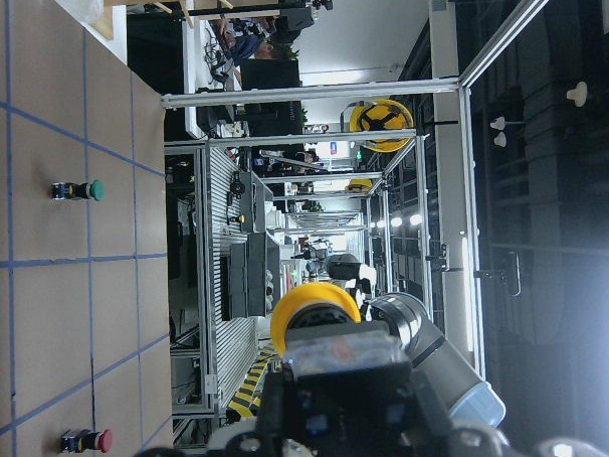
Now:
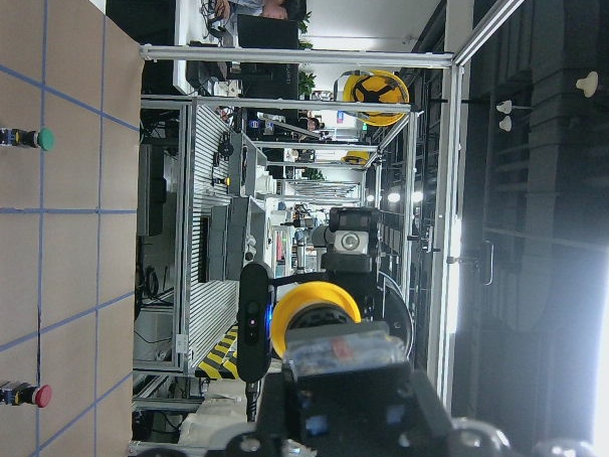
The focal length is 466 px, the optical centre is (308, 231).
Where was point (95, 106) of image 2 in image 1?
[128, 156]
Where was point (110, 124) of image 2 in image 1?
[140, 172]
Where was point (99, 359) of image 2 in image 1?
[144, 403]
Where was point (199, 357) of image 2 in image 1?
[228, 397]
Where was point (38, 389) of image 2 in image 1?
[100, 434]
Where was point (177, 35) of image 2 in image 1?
[186, 84]
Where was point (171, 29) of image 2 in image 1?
[180, 78]
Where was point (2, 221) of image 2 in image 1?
[58, 272]
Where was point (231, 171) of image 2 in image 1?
[243, 209]
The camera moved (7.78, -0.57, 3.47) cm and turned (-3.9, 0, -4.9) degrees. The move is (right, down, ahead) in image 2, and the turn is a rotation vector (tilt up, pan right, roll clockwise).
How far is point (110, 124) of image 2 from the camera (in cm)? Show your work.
In image 1: (140, 172)
Lens distortion: small
With the camera's turn undone = (140, 172) rotated by (3.9, 0, 4.9) degrees = (145, 125)
Parallax in x = 145 - 110 = 35 px
Pixels from centre = 145 - 308 = -163 px
Depth = (focal length * move right - pixels from centre * move ahead) / parallax = (466 * 7.78 - (-163) * 3.47) / 35 = (3625.48 - (-565.61)) / 35 = 4191.09 / 35 = 119.7 cm
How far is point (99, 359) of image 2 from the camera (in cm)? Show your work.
In image 1: (144, 403)
Lens distortion: small
With the camera's turn undone = (144, 403) rotated by (3.9, 0, 4.9) degrees = (135, 354)
Parallax in x = 135 - 99 = 36 px
Pixels from centre = 135 - 308 = -173 px
Depth = (focal length * move right - pixels from centre * move ahead) / parallax = (466 * 7.78 - (-173) * 3.47) / 36 = (3625.48 - (-600.31)) / 36 = 4225.79 / 36 = 117.4 cm
